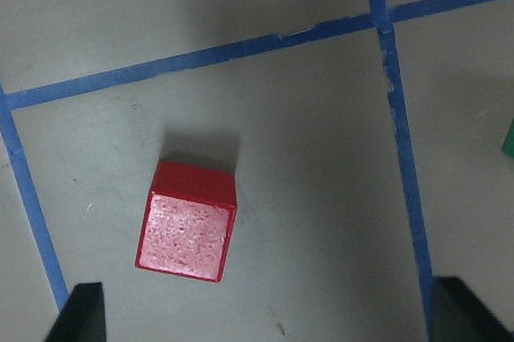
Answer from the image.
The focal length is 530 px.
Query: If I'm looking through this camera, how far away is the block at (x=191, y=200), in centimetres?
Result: The block at (x=191, y=200) is at a depth of 29.2 centimetres.
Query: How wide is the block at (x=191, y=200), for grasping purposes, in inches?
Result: A grasp on the block at (x=191, y=200) requires a jaw opening of about 1.9 inches.
